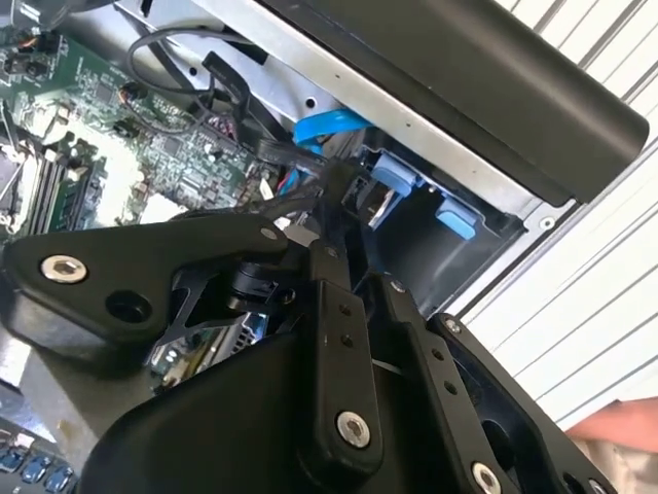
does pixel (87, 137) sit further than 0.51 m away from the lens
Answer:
No
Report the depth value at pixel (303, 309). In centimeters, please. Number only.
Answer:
9.7
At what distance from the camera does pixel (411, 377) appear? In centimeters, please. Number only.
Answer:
8.9
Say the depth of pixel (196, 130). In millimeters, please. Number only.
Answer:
300
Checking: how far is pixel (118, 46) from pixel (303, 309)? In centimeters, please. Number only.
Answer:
29.0
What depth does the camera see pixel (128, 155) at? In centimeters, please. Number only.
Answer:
31.9
